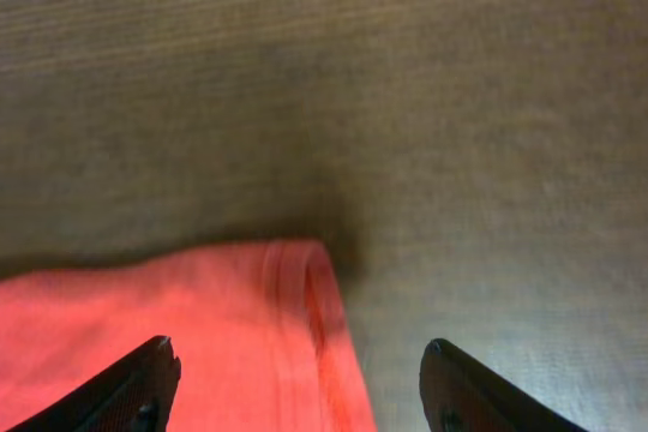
Measured against the claw, the red fabric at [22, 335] lies left.
The camera is separated from the red fabric by 0.14 metres.
